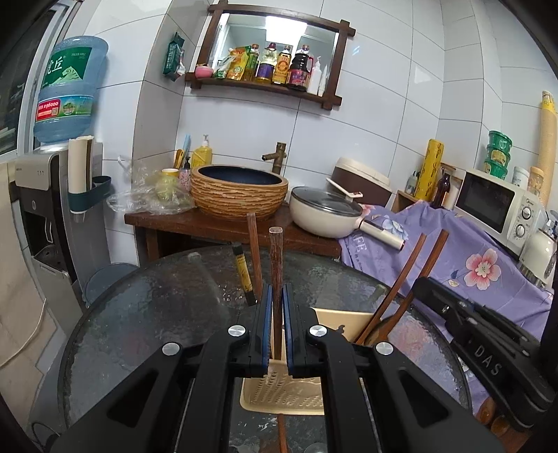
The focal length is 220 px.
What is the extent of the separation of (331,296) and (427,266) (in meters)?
0.364

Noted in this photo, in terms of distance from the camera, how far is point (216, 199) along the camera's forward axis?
2.207ft

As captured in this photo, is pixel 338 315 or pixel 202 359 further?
pixel 338 315

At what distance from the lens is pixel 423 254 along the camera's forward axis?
26.99 inches

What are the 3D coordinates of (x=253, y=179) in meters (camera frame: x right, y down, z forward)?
(-0.115, -0.254, 0.962)

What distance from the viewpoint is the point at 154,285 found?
38.6cm

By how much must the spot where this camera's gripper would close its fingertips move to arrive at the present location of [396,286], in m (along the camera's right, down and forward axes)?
(0.123, 0.020, 0.065)

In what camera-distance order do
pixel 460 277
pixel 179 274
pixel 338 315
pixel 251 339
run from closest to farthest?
pixel 251 339, pixel 338 315, pixel 179 274, pixel 460 277

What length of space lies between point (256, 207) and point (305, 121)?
1.881 ft

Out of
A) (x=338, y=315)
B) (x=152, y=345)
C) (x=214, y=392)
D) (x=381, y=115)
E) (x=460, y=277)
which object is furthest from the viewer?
(x=381, y=115)

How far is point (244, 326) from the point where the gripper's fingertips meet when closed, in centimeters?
4.8

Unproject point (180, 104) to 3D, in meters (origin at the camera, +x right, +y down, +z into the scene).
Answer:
(-0.495, -0.655, 0.853)

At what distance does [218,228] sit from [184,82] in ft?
2.607

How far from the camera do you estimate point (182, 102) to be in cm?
86.1

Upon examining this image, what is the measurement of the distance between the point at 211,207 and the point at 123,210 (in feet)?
1.118

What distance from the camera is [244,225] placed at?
72.7 cm

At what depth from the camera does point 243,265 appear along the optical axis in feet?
0.538

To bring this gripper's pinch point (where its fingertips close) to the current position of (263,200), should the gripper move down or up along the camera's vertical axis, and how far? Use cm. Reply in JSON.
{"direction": "up", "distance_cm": 14.6}

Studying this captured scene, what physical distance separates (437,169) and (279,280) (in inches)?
47.82

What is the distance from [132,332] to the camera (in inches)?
10.64

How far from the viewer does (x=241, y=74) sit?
0.759m

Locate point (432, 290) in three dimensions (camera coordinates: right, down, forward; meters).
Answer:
(0.112, 0.041, 0.121)

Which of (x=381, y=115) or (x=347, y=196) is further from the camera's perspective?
(x=381, y=115)

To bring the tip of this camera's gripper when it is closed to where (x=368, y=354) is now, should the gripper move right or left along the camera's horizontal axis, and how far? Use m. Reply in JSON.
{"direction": "right", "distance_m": 0.035}

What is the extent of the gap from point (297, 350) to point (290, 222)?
782 mm

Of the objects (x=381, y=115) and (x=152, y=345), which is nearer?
(x=152, y=345)

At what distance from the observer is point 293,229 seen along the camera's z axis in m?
0.787
